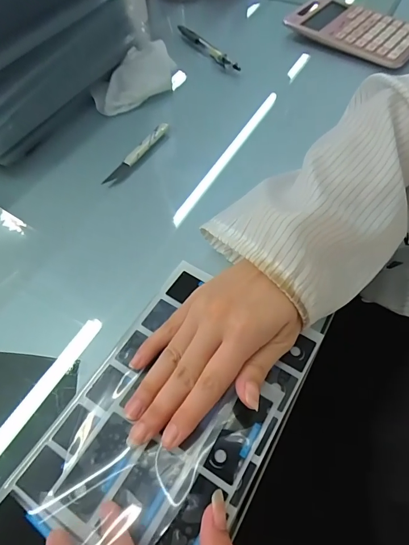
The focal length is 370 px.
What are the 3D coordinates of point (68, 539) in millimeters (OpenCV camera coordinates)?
(-81, 158, 216)

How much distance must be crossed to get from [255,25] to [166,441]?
73.7cm

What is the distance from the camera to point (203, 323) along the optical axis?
0.250 meters

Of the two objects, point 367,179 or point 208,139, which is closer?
point 367,179

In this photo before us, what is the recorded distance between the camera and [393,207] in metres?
0.274

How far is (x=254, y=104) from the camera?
101.2cm

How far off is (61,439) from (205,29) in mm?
742

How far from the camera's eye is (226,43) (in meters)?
0.736

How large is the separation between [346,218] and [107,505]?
0.250 meters

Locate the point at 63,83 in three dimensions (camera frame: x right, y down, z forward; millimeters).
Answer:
(-161, -217, 418)

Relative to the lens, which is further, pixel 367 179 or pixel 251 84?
pixel 251 84

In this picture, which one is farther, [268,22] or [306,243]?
[268,22]

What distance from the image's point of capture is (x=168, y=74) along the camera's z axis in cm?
47.5

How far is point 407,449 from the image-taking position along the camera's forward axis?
40.8 cm

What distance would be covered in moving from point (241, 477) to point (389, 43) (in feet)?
1.778

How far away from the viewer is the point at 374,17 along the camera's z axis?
505mm

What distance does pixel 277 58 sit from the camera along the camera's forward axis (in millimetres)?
821

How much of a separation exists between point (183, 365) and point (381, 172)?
20.6cm

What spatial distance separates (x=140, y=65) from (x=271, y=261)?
364mm

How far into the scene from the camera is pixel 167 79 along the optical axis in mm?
470

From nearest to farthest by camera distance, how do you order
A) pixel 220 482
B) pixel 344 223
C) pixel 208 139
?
pixel 220 482 < pixel 344 223 < pixel 208 139

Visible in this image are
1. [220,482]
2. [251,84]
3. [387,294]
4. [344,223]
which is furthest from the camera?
[251,84]

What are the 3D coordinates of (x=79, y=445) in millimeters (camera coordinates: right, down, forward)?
(-84, 116, 245)
